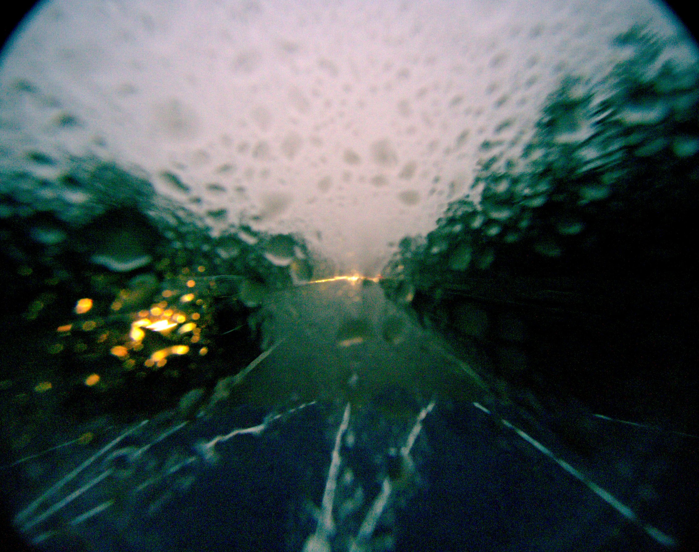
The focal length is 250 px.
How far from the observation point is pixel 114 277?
4543cm

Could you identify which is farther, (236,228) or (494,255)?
(494,255)

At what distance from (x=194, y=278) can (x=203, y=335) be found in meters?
21.1

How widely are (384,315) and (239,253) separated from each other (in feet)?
137

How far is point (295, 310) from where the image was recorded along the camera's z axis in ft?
40.9

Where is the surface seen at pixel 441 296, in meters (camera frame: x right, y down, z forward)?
(3.67, 0.73, 9.94)

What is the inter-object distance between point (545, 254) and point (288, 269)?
154 ft

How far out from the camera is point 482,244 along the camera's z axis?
52.8m

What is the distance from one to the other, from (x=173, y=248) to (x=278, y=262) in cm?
1568

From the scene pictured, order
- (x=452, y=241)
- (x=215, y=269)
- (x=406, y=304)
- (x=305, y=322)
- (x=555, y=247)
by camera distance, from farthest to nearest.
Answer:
(x=452, y=241) → (x=555, y=247) → (x=215, y=269) → (x=406, y=304) → (x=305, y=322)

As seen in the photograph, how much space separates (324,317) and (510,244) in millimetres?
46407

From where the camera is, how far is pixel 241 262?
47456mm

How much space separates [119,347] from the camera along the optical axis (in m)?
3.83

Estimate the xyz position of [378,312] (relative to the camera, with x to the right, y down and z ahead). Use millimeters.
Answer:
(1215, 1515, 10912)

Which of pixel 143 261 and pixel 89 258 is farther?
pixel 143 261

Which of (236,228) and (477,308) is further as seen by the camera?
(236,228)

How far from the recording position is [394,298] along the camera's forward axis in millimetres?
15773

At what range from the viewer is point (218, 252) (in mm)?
24465

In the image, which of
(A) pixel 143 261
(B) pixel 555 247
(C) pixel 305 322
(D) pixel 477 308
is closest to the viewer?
(D) pixel 477 308

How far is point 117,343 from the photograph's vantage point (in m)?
3.90

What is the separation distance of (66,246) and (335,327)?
128ft

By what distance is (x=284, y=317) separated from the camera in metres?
10.6

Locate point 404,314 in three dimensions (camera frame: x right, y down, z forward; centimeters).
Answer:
(229, 151, 1040)
